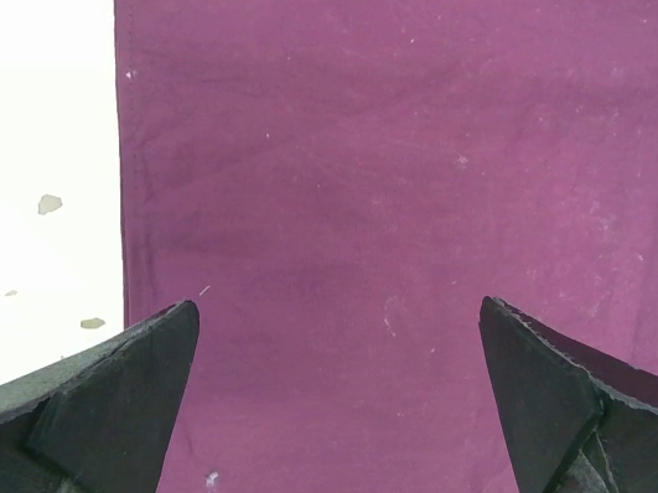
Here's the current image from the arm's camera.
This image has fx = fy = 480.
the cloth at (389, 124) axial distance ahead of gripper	11.9 cm
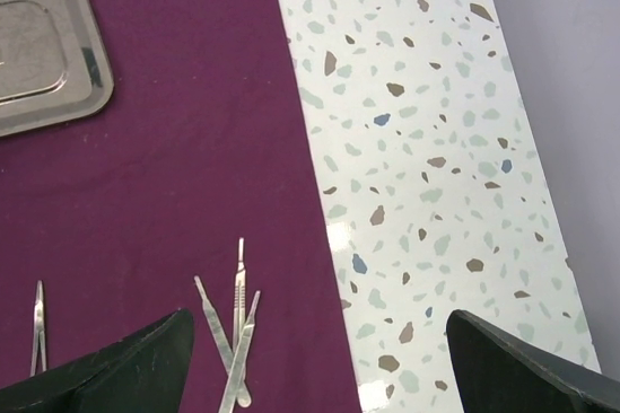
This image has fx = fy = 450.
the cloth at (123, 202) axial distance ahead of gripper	21.9 cm
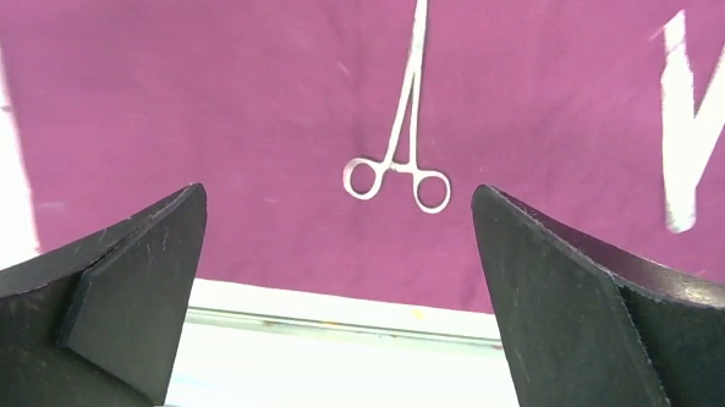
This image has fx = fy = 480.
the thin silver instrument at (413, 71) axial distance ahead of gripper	14.6 cm
